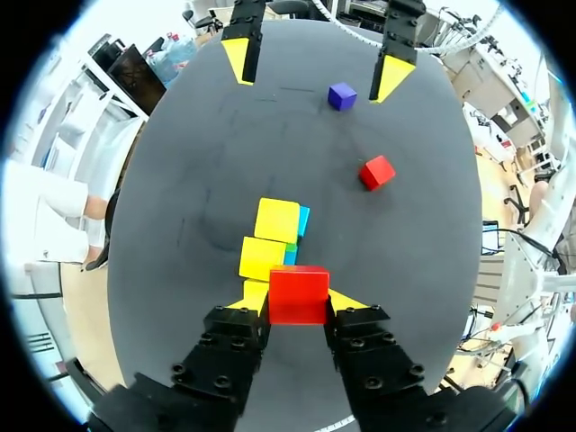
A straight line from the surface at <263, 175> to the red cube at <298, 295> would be 7 inches long.
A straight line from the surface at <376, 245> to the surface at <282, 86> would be 11 inches long.
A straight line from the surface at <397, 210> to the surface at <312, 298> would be 8 inches long.
